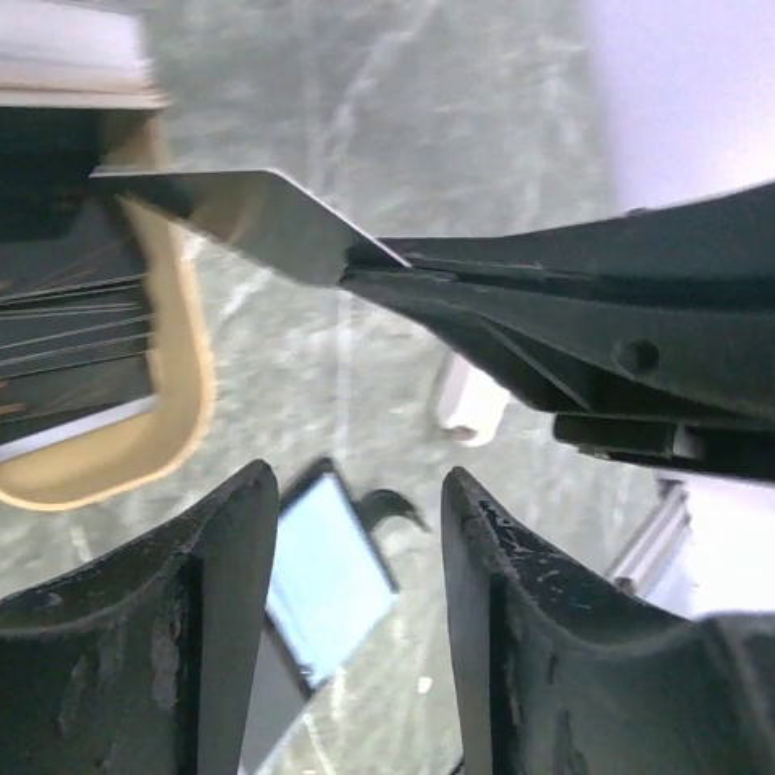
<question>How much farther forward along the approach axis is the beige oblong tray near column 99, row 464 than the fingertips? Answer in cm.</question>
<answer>7.8</answer>
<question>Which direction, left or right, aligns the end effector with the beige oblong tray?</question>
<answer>left</answer>
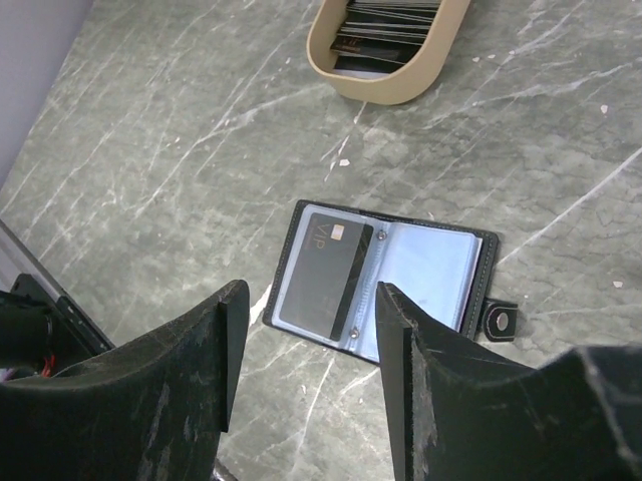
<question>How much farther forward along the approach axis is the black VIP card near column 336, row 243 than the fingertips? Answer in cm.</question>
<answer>12.3</answer>
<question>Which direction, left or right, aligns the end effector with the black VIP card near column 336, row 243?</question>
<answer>right</answer>
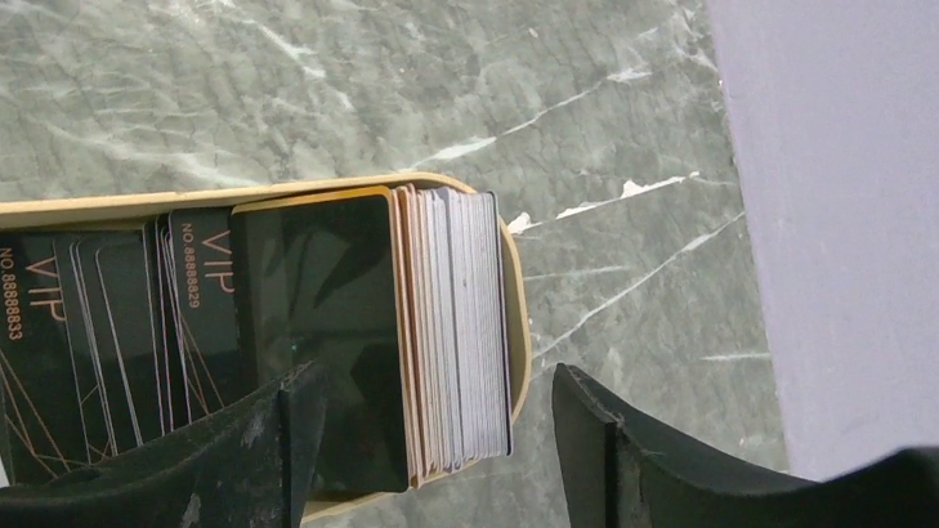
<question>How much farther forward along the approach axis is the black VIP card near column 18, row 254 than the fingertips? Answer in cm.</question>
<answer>2.6</answer>
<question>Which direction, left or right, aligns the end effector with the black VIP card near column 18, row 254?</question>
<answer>left</answer>
